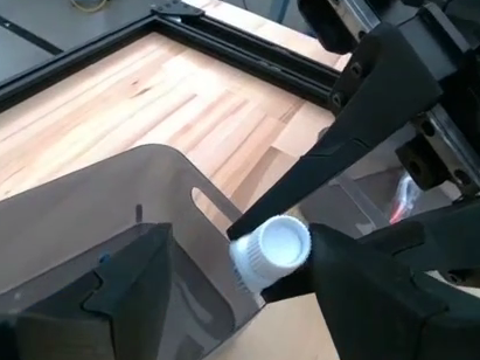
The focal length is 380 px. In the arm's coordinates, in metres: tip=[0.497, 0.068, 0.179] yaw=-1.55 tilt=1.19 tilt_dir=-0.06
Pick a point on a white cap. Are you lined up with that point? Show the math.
White cap: pixel (272, 247)
Going straight down, the gripper lands at: (242, 243)
Error right in the picture ≈ 0.009 m
Error up in the picture ≈ -0.002 m
Picture right, in the arm's axes = (cos(yaw), sin(yaw)) = (cos(-1.55), sin(-1.55)) = (0.021, -1.000)
Picture up, in the arm's axes = (-sin(yaw), cos(yaw)) = (1.000, 0.021)
Move = error right · picture right + error up · picture up = 0.009 · (0.021, -1.000) + (-0.002) · (1.000, 0.021) = (-0.002, -0.009) m
New position = tip + move = (0.497, 0.068) + (-0.002, -0.009) = (0.495, 0.059) m
Length of the move = √((-0.002)² + (-0.009)²) = 0.009 m
Lined up (within 0.02 m)? 0.009 < 0.02, so yes
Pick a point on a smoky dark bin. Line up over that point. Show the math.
Smoky dark bin: pixel (53, 244)
Going straight down, the gripper lands at: (242, 243)
Error right in the picture ≈ -0.094 m
Error up in the picture ≈ 0.098 m
Picture right, in the arm's axes = (cos(yaw), sin(yaw)) = (cos(-1.55), sin(-1.55)) = (0.021, -1.000)
Picture up, in the arm's axes = (-sin(yaw), cos(yaw)) = (1.000, 0.021)
Move = error right · picture right + error up · picture up = -0.094 · (0.021, -1.000) + 0.098 · (1.000, 0.021) = (0.096, 0.096) m
New position = tip + move = (0.497, 0.068) + (0.096, 0.096) = (0.593, 0.164) m
Length of the move = √(0.096² + 0.096²) = 0.136 m
Lined up before moving (within 0.02 m)? 0.136 ≥ 0.02, so no
